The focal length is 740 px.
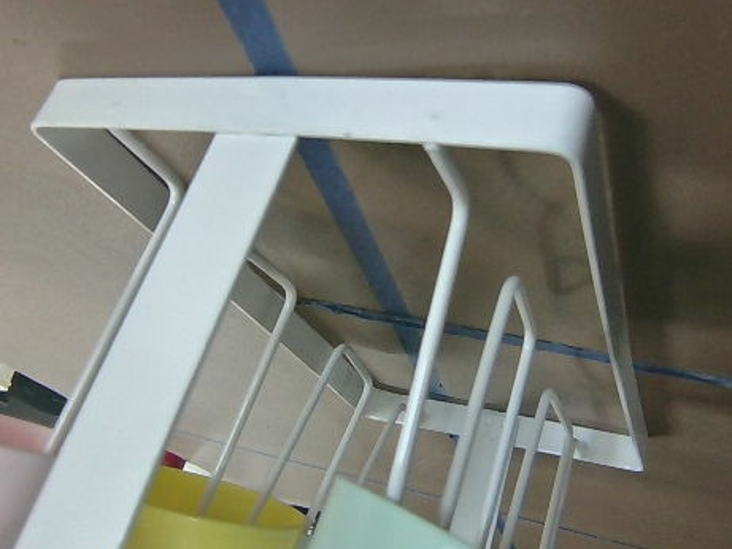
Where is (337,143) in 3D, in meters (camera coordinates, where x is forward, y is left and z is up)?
(0.171, 0.007, 0.030)

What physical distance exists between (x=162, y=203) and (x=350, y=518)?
12.2 centimetres

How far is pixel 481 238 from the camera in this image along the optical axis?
19.4cm

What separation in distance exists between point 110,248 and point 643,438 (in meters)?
0.22

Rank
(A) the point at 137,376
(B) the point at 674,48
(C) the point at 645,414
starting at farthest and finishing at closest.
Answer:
(C) the point at 645,414 → (A) the point at 137,376 → (B) the point at 674,48

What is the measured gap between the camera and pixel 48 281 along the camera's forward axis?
1.158 feet

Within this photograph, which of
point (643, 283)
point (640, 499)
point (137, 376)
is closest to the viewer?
point (137, 376)

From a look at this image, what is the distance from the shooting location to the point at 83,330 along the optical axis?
425 mm

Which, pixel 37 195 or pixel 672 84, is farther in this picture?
pixel 37 195

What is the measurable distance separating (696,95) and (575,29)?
25 mm

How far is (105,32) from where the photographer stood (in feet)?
0.52

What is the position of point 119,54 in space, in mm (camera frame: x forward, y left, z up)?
(165, 54, 49)

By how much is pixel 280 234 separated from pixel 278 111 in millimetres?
84

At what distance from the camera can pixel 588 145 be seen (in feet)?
0.41

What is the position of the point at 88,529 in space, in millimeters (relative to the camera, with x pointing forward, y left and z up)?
(130, 47, -43)

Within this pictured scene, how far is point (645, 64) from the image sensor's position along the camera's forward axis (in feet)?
0.40

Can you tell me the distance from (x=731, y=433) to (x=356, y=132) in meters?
0.21

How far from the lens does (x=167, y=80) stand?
163 millimetres

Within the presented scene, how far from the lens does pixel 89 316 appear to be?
15.39 inches

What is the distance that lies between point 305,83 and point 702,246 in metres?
0.10

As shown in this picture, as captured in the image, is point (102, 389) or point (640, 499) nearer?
point (102, 389)

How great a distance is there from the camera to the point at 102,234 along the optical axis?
27.4 centimetres

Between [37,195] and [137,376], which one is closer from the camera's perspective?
[137,376]
